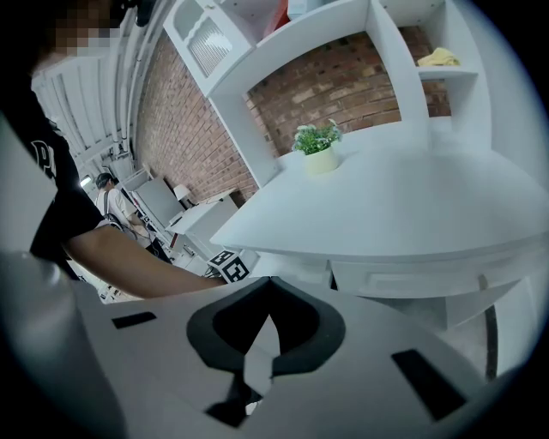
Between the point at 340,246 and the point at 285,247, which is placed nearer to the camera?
the point at 340,246

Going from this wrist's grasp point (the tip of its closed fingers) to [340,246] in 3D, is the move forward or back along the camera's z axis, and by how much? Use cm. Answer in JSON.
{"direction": "forward", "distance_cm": 8.7}

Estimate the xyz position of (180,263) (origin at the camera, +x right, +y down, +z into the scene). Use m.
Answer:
(-1.826, 0.990, 2.206)

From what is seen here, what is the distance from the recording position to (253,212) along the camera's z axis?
46.1 cm

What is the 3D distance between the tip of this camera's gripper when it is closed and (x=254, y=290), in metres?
0.023

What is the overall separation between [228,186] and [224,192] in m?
0.077

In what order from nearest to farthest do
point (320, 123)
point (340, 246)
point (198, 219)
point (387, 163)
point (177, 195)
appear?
point (340, 246) → point (387, 163) → point (320, 123) → point (198, 219) → point (177, 195)

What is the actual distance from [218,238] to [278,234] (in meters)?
0.239

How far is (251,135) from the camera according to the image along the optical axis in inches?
24.66

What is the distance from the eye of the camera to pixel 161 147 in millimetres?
1397

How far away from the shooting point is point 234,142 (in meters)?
0.549

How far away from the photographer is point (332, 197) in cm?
30.9

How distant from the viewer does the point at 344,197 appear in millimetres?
285

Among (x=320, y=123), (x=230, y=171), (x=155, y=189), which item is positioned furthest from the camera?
(x=155, y=189)

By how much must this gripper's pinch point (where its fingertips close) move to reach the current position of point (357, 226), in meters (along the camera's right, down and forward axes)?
(0.158, -0.031, 0.099)

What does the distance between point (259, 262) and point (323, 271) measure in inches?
11.35

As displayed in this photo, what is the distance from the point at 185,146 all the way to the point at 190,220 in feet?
2.754

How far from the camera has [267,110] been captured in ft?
2.139

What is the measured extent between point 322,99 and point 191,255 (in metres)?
2.766

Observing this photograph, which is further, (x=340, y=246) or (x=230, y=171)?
(x=230, y=171)

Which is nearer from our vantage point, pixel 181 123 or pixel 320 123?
pixel 320 123

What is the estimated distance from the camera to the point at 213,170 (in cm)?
122.2

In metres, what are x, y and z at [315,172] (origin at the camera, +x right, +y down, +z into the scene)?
(0.166, -0.159, 0.471)

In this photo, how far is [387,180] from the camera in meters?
0.250

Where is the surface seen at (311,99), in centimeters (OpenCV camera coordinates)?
(20.5, -59.1, 52.1)

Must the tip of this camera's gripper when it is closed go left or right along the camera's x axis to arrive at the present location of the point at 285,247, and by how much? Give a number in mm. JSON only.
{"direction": "right", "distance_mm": 34}

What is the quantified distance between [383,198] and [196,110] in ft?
4.444
